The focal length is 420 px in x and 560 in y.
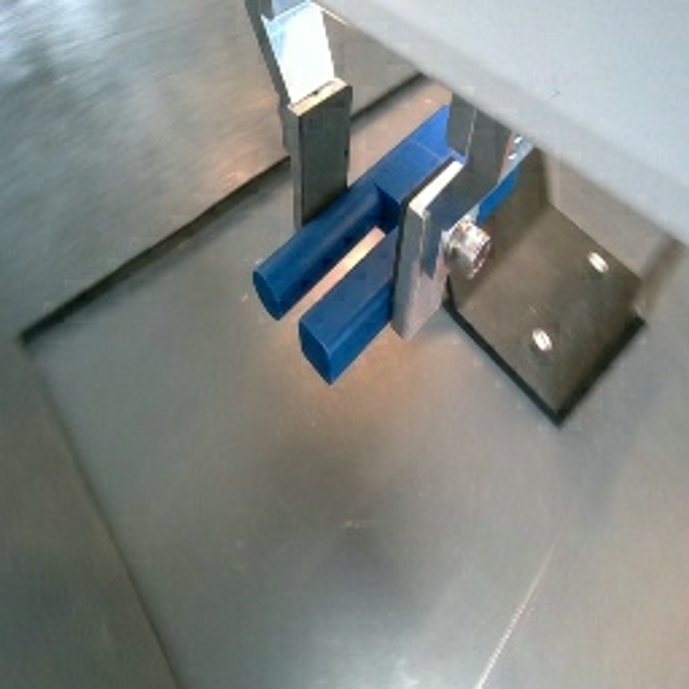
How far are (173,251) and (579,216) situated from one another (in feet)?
0.98

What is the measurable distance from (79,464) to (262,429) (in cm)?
9.1

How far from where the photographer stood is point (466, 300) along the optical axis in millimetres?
265

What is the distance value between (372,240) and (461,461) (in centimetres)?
12.7

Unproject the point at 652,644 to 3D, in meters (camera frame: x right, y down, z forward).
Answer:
(0.146, 0.103, 0.194)

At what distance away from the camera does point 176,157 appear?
0.27 meters

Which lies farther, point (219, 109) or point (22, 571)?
point (219, 109)

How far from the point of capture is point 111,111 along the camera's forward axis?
9.62 inches

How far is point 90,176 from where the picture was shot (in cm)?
24.0

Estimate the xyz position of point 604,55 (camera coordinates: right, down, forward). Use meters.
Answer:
(0.035, -0.029, 0.055)

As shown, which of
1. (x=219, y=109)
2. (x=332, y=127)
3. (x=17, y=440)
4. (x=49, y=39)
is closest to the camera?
(x=332, y=127)

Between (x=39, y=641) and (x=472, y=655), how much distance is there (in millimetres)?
169

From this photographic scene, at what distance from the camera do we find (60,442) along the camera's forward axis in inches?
7.89

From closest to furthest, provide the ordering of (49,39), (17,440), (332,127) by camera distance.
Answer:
(332,127) < (17,440) < (49,39)

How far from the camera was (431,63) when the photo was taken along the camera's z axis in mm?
73

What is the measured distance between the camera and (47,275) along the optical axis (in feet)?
0.76

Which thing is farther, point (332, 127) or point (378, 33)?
point (332, 127)

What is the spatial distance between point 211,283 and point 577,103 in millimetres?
233

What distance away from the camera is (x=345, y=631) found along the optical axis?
0.18m

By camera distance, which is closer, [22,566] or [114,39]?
[22,566]

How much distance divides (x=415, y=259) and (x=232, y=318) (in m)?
0.16

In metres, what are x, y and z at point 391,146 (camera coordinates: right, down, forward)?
(0.044, -0.121, 0.339)

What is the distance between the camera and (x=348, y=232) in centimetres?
15.5
